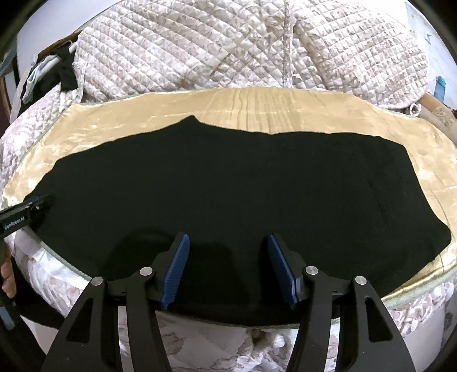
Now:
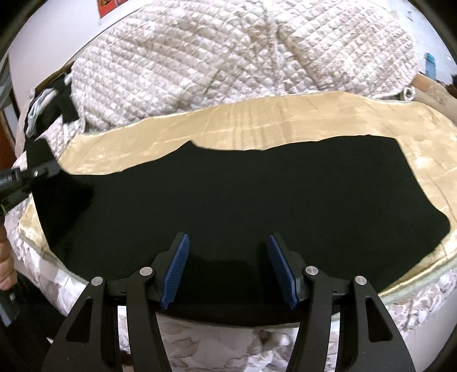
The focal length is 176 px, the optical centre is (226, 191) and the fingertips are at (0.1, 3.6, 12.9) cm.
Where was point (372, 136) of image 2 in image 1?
[381, 138]
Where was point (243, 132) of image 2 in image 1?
[249, 116]
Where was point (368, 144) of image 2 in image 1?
[377, 145]
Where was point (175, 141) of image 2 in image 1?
[174, 116]
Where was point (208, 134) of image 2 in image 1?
[210, 112]
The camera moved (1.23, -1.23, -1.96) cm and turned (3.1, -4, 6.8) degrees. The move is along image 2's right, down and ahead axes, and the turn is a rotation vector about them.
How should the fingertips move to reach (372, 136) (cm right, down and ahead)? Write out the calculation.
In image 1: (381, 138)
Lens distortion: too large to triangulate
Estimated depth: about 16.5 cm
Right of the camera: about 19.4 cm
Down from the camera: about -7.3 cm
From the fingertips = (right, down, depth) - fingertips = (19.4, -7.3, 16.5) - (0.1, 3.6, 12.9) = (19.3, -10.9, 3.6) cm
Is that point where the fingertips would close? no
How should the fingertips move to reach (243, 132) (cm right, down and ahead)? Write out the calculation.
In image 1: (249, 116)
Lens distortion: too large to triangulate
Estimated depth: about 30.0 cm
Right of the camera: about 3.0 cm
Down from the camera: about -10.4 cm
From the fingertips = (right, down, depth) - fingertips = (3.0, -10.4, 30.0) - (0.1, 3.6, 12.9) = (2.9, -14.0, 17.1) cm
Is that point where the fingertips would close? no
